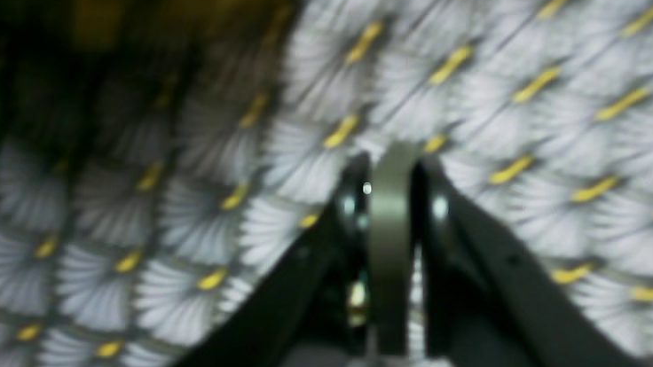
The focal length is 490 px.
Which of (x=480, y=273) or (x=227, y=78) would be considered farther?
(x=227, y=78)

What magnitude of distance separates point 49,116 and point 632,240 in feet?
0.620

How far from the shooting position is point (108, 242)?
0.168 meters

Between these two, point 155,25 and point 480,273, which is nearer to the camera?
point 480,273

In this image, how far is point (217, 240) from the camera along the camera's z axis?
0.530 feet

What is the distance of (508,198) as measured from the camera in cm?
14.5

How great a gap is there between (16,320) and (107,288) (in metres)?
0.032

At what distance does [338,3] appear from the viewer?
0.514 ft

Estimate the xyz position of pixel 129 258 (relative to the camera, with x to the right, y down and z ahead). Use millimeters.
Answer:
(-61, 24, 167)

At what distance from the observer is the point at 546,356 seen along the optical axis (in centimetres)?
5.6

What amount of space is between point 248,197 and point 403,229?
3.10 inches

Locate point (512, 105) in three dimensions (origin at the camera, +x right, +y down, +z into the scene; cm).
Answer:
(5.8, -2.4, 14.5)

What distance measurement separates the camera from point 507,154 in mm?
145

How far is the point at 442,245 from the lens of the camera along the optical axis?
0.083 meters

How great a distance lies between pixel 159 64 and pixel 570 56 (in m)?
0.128

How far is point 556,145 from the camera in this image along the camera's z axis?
14.2 cm

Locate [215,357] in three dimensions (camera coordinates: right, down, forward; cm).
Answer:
(-1.4, 2.2, 6.4)

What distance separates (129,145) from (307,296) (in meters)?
0.115

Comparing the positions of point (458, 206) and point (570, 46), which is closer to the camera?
point (458, 206)

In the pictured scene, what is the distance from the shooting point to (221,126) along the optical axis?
0.163 metres

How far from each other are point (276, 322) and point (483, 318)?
0.032m
